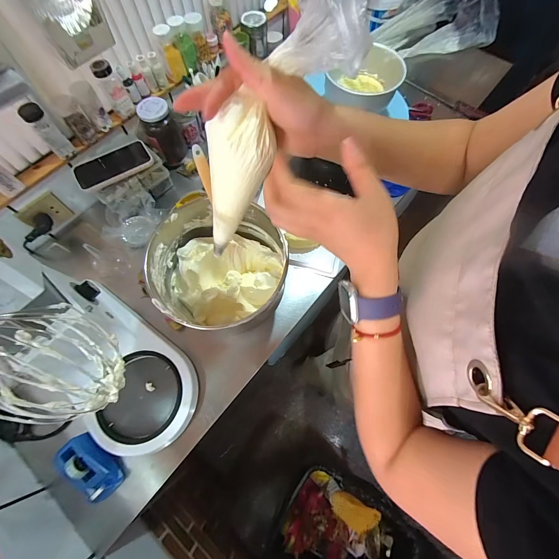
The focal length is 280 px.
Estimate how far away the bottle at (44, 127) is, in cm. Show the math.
Opposite edges: (23, 103), (71, 159)
Physical span ~ 15.0 cm
Apparent span = sqrt((71 - 23)**2 + (159 - 103)**2) = 74 px
Distance = focal length * physical span / apparent span = 280 * 15.0 / 74 = 56.8 cm
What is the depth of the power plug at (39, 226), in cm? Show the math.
Opposite edges: (42, 212), (30, 243)
Physical span ~ 7.7 cm
Apparent span = sqrt((42 - 30)**2 + (243 - 212)**2) = 33 px
Distance = focal length * physical span / apparent span = 280 * 7.7 / 33 = 65.3 cm
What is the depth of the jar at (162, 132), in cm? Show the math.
Opposite edges: (140, 101), (180, 165)
Physical span ~ 19.5 cm
Apparent span = sqrt((180 - 140)**2 + (165 - 101)**2) = 75 px
Distance = focal length * physical span / apparent span = 280 * 19.5 / 75 = 72.8 cm
